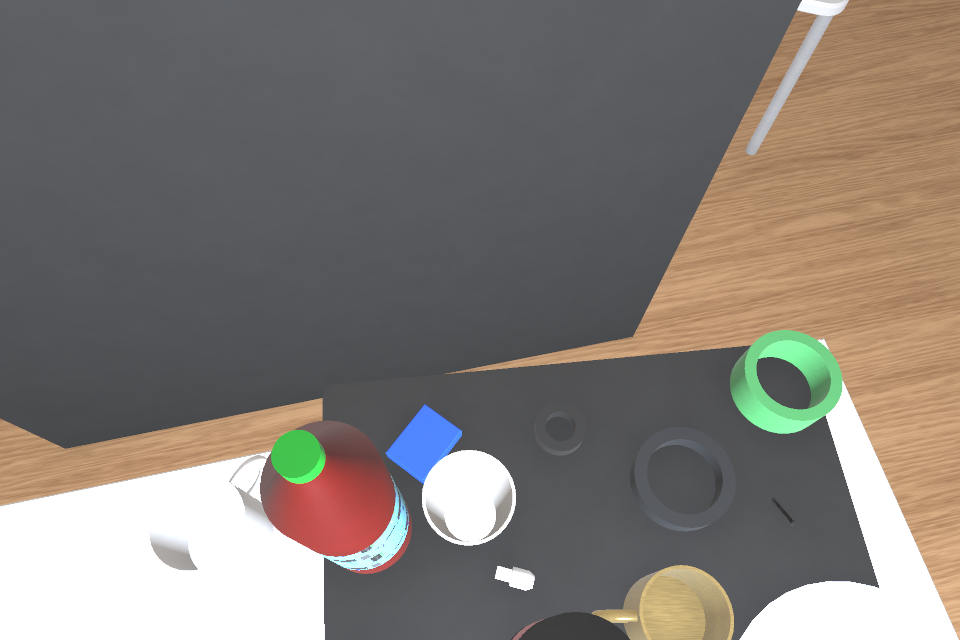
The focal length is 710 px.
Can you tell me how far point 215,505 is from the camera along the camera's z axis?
0.721 meters

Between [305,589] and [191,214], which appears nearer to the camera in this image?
[305,589]

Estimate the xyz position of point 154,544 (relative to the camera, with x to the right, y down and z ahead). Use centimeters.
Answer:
(-28.8, 19.9, 62.4)

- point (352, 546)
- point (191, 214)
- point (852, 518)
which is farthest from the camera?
point (191, 214)

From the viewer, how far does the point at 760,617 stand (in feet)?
2.180

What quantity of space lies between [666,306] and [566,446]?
942 mm

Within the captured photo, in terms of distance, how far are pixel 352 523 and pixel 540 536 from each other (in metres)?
0.283

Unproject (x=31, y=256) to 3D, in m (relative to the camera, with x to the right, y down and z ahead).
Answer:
(-0.548, -0.078, 0.862)

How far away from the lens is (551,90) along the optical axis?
2.587 feet

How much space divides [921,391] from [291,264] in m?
1.337

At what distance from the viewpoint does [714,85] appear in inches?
33.07

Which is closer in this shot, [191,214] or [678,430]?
[678,430]

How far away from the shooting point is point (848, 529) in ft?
2.343

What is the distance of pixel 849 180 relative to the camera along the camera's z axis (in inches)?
68.44

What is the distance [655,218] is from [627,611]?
0.653m

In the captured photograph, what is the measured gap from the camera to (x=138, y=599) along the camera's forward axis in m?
0.688

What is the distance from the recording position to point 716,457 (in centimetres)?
72.0
